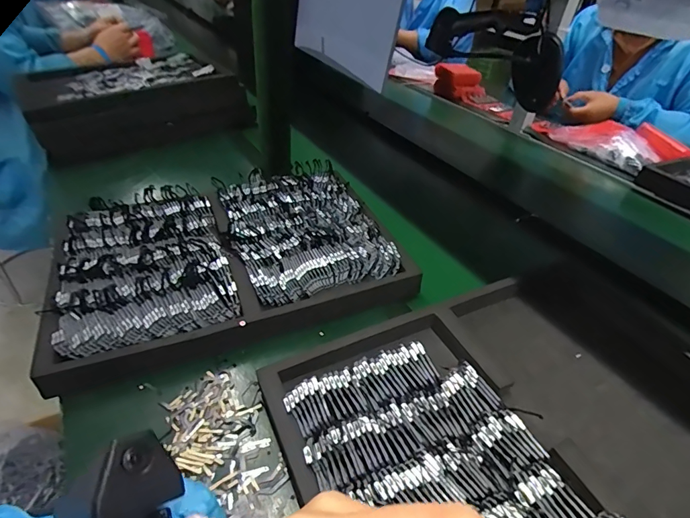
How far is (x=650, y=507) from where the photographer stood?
0.328 meters

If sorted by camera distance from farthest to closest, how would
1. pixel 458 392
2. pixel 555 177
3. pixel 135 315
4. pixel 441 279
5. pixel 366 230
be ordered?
pixel 555 177
pixel 441 279
pixel 366 230
pixel 135 315
pixel 458 392

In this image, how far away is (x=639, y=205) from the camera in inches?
33.95

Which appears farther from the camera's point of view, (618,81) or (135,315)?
(618,81)

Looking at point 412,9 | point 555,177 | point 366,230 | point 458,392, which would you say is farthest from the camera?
point 412,9

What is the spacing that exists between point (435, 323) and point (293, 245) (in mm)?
209

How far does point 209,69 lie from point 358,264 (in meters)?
0.722

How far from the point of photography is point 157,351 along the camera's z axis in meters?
0.410

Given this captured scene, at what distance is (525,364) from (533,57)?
0.826 metres

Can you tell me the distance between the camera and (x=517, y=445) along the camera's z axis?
0.335 m

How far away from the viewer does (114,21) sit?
116.1 cm

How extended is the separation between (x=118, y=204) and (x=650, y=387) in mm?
787

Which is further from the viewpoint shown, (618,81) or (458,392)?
(618,81)

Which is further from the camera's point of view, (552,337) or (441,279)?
(441,279)

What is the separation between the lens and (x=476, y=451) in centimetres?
33.6

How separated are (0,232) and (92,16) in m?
0.707

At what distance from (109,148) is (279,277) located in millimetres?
538

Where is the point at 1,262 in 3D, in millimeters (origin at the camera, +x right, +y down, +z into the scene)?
(-1209, 13, 1369)

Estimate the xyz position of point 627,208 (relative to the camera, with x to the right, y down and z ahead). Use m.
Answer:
(0.602, -0.106, 0.875)

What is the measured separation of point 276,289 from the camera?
478 mm

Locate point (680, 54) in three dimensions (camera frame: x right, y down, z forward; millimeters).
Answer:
(888, -540, 1103)

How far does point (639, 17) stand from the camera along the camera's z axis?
78.7 centimetres

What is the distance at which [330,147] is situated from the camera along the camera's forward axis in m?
1.076
